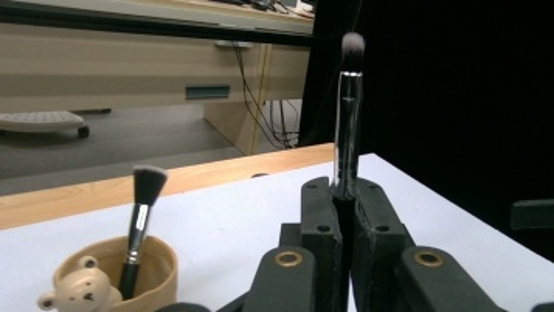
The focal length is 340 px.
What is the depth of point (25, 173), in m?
1.383
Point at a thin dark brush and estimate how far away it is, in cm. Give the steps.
Pixel: (149, 174)
Edges: (150, 166), (150, 205)
Span in the image = 205 - 166 = 39 px
Physical span ~ 3.0 cm
Distance from the camera = focal length * physical span / span in the image = 340 * 3.0 / 39 = 26.2 cm
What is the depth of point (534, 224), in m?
0.292
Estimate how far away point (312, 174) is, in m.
0.568
